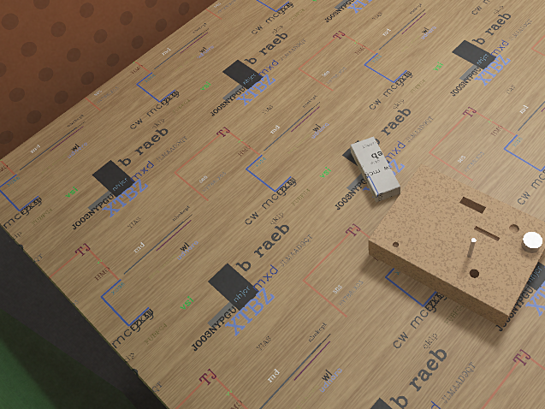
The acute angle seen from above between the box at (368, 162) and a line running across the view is 72°.
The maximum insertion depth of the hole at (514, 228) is 0.5 cm.
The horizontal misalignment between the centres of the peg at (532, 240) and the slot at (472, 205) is 8.4 cm.
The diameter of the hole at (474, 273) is 1.1 cm.
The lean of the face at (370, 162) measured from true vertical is 90°.
